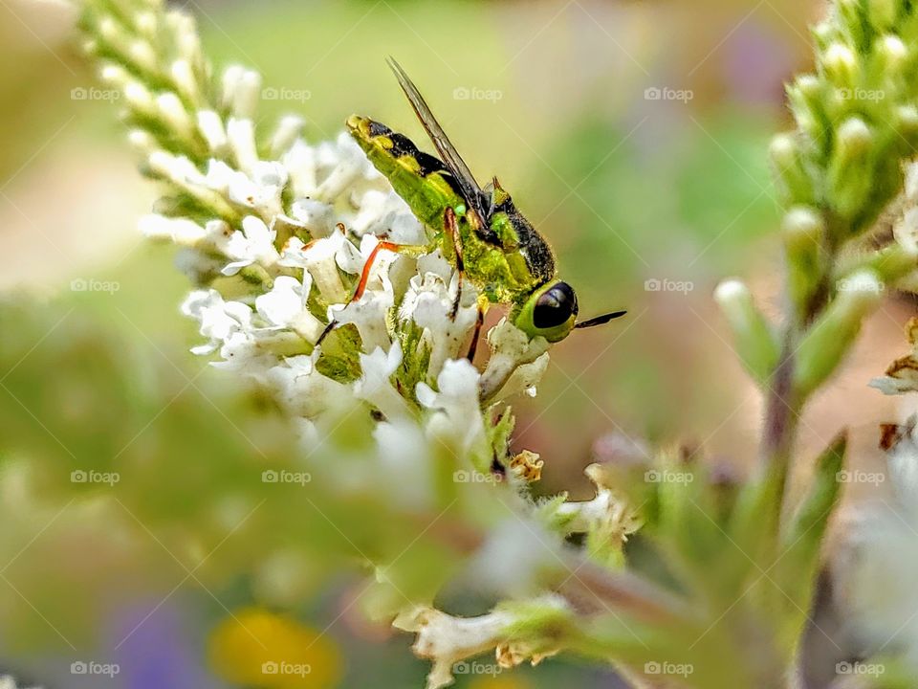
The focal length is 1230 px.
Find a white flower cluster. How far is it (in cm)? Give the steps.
Pixel: (327, 289)
Edge pixels: (172, 163), (499, 398)
Size in pixels = sqrt((499 - 172)^2 + (398 - 163)^2) = 403 px
Physical size ≈ 1.5 cm
Distance from the camera = focal length * physical size / size in pixels = 1230 * 1.5 / 403 = 4.6 cm
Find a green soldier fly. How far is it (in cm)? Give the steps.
Pixel: (469, 225)
Edge pixels: (358, 116), (567, 334)
Size in pixels = sqrt((567 - 358)^2 + (334 - 116)^2) = 302 px
Physical size ≈ 1.3 cm
Distance from the camera = focal length * physical size / size in pixels = 1230 * 1.3 / 302 = 5.3 cm
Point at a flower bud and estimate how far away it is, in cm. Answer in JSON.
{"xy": [835, 330], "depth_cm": 4.1}
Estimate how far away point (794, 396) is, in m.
0.043
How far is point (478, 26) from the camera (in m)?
0.069
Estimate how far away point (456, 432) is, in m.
0.041
